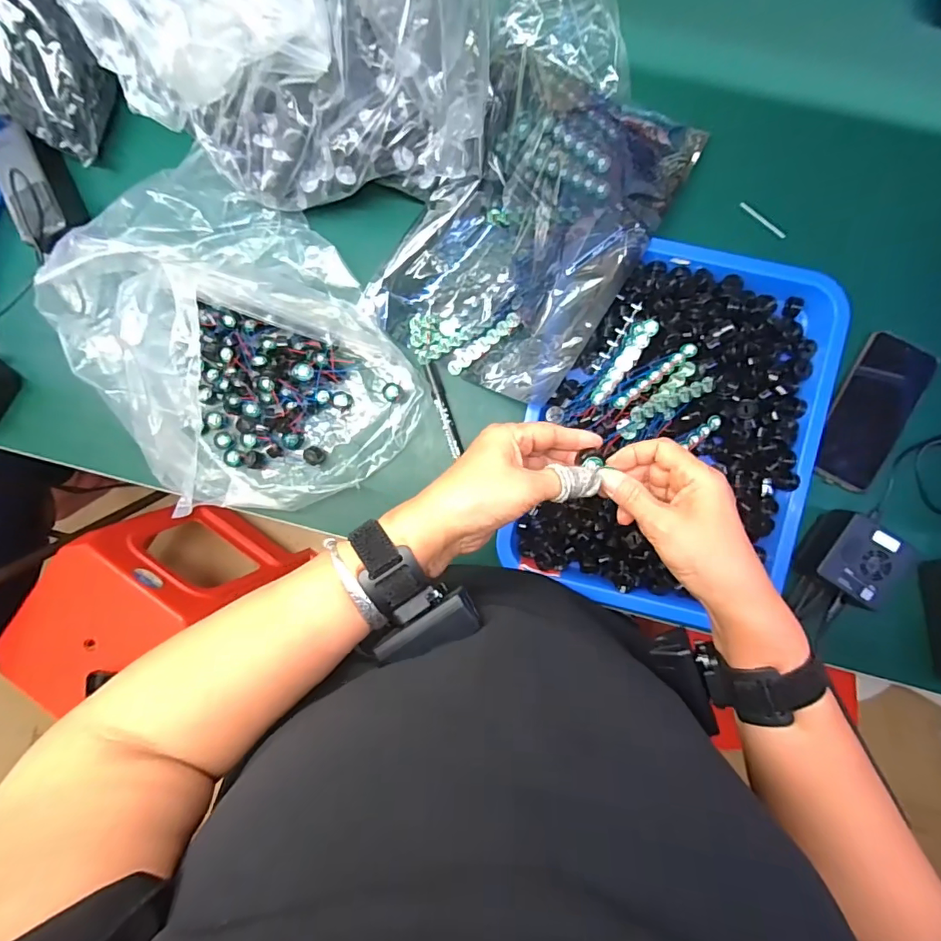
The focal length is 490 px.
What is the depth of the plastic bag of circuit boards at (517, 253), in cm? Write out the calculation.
Edge pixels: (597, 88), (424, 366)
Physical size ≈ 34.2 cm
Size in pixels = sqrt((597 - 424)^2 + (366 - 88)^2) = 327 px
Depth = focal length * physical size / size in pixels = 490 * 34.2 / 327 = 51.2 cm
